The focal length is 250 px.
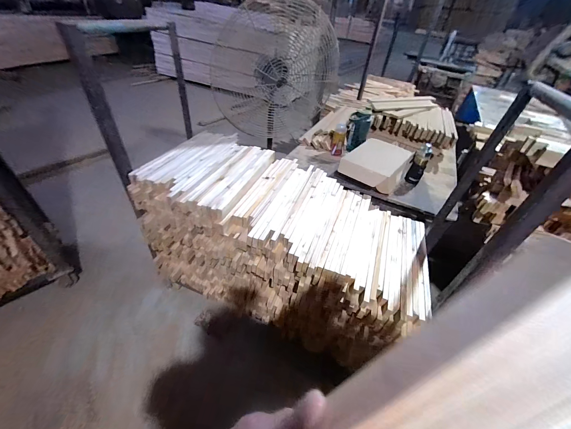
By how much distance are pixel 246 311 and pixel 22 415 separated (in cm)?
110.3

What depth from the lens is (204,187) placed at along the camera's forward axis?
37.81 inches

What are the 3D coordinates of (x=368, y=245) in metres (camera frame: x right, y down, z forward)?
(0.348, 0.132, 1.040)

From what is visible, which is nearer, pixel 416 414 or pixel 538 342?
pixel 538 342

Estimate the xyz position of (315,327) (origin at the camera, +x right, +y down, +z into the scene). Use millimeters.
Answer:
(136, 507, 1111)

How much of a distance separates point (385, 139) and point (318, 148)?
1.649 ft

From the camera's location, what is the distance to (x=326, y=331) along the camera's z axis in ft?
3.576

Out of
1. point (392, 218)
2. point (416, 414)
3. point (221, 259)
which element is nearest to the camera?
point (416, 414)

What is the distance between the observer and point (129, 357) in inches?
52.64

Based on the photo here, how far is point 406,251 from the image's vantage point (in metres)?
1.033

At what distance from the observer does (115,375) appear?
4.154 ft

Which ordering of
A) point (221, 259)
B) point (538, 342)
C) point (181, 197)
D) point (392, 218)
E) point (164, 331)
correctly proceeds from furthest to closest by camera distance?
point (164, 331), point (392, 218), point (221, 259), point (181, 197), point (538, 342)

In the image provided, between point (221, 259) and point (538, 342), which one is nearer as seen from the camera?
point (538, 342)

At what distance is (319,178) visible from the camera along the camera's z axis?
118.4 cm

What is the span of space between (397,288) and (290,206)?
1.638 ft

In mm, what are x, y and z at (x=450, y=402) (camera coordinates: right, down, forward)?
(125, 142, 188)

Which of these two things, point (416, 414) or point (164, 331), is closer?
point (416, 414)

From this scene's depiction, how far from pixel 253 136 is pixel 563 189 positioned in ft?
4.634

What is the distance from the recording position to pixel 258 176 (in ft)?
3.590

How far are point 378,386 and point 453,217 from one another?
3.989ft

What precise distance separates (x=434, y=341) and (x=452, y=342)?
0.015 m

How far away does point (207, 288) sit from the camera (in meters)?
1.267

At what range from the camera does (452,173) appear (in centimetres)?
157.3
